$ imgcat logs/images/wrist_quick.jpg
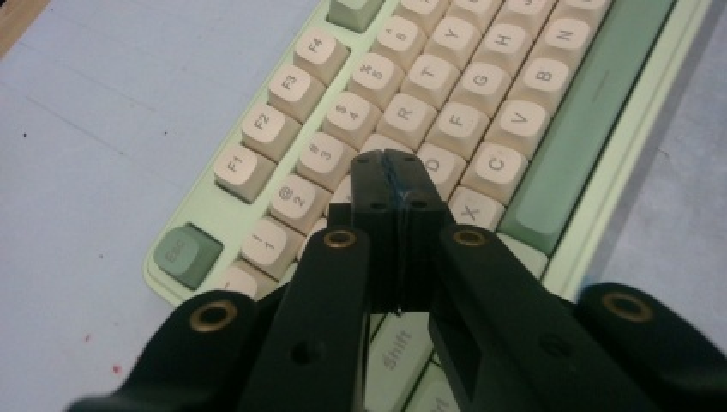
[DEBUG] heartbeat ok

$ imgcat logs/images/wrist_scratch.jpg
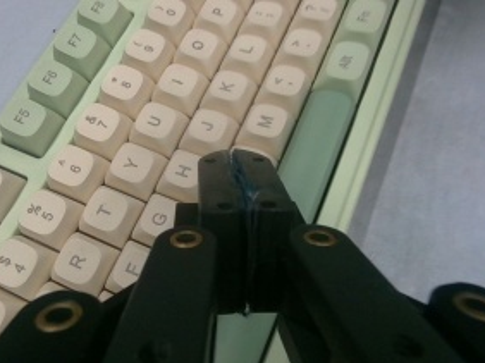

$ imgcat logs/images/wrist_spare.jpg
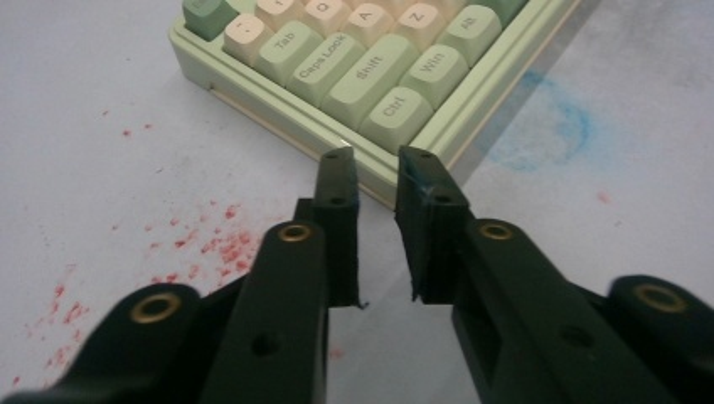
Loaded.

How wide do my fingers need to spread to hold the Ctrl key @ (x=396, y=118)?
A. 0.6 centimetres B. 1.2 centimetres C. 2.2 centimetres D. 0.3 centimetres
C. 2.2 centimetres
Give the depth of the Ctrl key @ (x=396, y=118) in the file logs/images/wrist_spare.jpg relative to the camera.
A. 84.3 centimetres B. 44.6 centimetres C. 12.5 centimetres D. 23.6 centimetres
C. 12.5 centimetres
